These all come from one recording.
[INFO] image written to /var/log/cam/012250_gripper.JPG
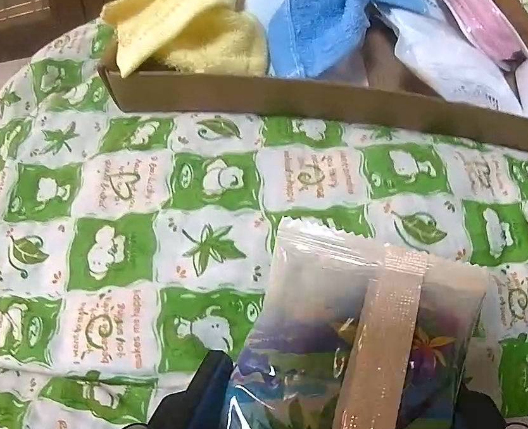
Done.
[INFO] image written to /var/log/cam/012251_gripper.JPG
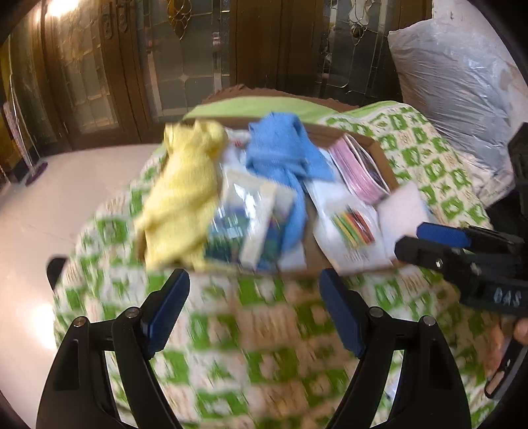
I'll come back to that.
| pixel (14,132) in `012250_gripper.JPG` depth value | 210 millimetres |
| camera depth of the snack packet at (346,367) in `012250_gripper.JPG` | 86 millimetres |
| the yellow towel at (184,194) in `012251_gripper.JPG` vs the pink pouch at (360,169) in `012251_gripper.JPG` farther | the pink pouch |
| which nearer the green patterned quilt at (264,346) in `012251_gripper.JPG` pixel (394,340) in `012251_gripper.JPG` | pixel (394,340) in `012251_gripper.JPG` |
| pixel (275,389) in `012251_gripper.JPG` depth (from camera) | 127 millimetres |
